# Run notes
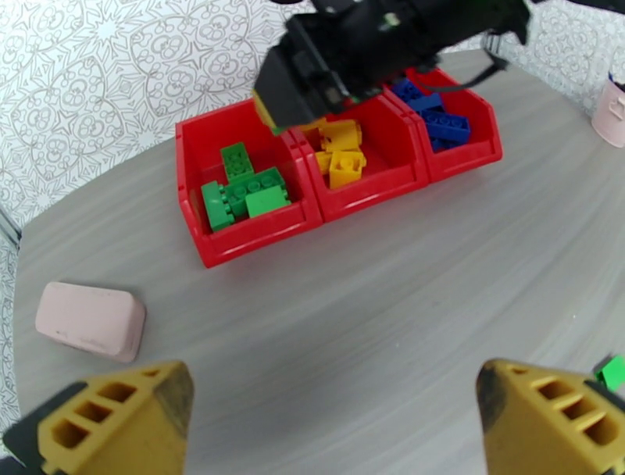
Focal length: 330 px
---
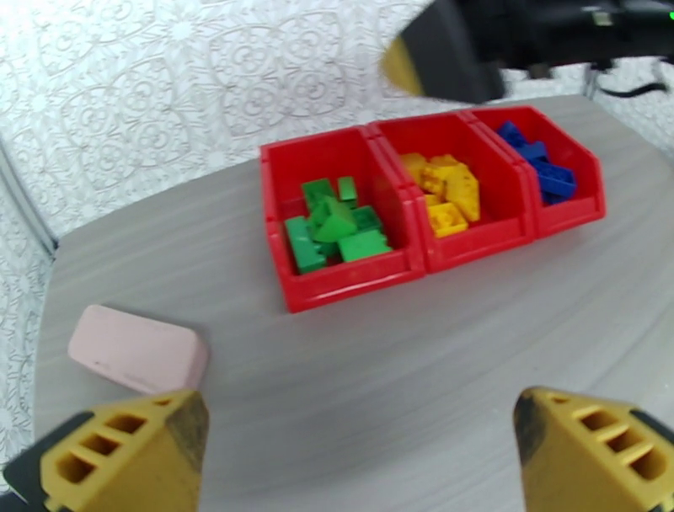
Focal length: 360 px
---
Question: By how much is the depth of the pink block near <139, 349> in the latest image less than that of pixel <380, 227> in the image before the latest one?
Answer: 81 mm.

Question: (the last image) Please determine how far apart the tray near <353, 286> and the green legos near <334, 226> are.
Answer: 65 mm.

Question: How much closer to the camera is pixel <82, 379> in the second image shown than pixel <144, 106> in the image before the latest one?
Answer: 170 mm.

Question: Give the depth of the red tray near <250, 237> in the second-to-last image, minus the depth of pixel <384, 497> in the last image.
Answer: 97 mm.

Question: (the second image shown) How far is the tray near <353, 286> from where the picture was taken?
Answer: 288 mm.

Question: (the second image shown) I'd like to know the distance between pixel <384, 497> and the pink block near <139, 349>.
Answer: 234 mm.

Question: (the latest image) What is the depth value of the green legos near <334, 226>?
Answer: 324 mm.

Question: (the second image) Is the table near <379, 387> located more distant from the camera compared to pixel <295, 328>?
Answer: Nope.

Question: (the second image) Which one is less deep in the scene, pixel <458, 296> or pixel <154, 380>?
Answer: Pixel <154, 380>.

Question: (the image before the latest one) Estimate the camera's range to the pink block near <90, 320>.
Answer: 248 mm.

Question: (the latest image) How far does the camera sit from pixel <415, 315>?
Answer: 301 mm.

